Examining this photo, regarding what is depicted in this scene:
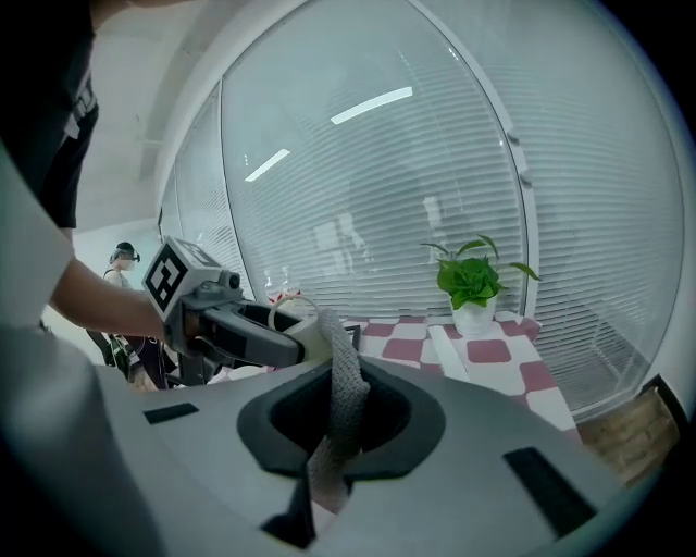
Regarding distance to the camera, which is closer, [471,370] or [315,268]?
[471,370]

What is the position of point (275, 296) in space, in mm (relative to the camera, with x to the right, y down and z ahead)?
(-262, 76, 573)

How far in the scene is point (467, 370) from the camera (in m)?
0.23

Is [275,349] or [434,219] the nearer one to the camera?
[275,349]

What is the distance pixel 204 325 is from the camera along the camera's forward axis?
12.1 cm

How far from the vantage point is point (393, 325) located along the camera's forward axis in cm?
45.1

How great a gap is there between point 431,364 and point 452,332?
12.0 centimetres

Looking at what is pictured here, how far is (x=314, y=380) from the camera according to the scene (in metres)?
0.07

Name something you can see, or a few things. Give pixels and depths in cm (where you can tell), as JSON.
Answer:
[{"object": "grey knitted cloth", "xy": [346, 384], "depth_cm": 7.8}, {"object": "container", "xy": [302, 323]}]

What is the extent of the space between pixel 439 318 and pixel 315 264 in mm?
442

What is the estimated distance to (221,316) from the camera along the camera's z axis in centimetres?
12.2

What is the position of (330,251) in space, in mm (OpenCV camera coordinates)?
(-58, -82, 552)

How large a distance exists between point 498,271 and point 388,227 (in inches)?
12.44

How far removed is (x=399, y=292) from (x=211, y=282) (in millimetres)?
458

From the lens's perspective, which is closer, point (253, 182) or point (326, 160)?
point (326, 160)

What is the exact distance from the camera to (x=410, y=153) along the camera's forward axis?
0.36m

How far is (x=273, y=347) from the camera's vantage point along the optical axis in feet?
0.40

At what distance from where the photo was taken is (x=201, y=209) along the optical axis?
87.4cm
